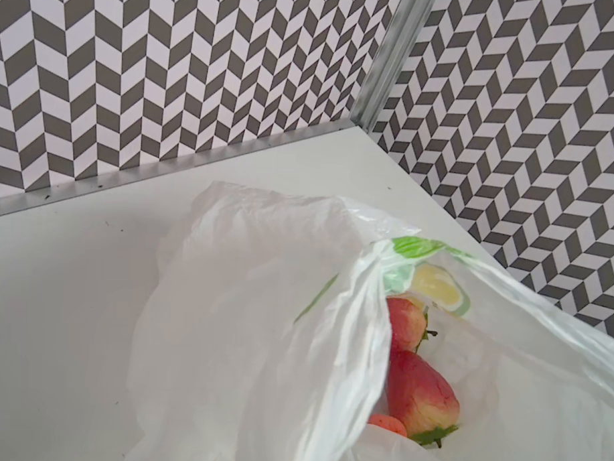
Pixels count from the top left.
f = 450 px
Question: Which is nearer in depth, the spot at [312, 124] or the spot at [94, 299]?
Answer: The spot at [94, 299]

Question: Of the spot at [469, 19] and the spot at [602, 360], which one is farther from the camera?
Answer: The spot at [469, 19]

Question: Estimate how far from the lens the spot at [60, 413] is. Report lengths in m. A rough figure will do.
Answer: 0.29 m

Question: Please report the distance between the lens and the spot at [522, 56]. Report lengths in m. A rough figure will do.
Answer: 0.60 m

